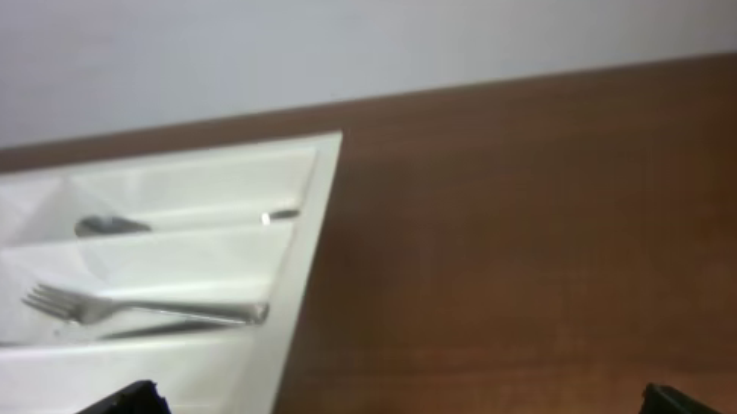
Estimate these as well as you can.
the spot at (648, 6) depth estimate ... 0.525 m.
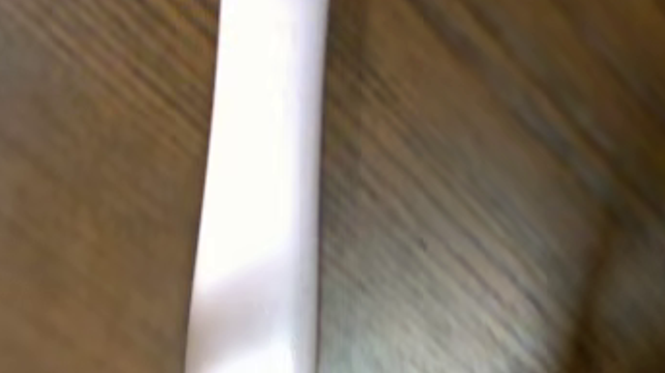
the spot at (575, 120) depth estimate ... 0.080 m.
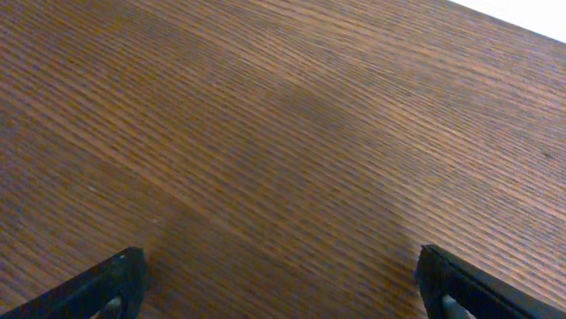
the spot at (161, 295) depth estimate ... 0.099 m.
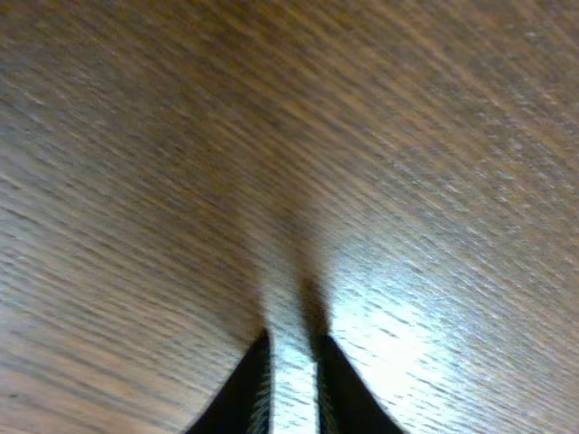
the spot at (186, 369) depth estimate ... 0.098 m.
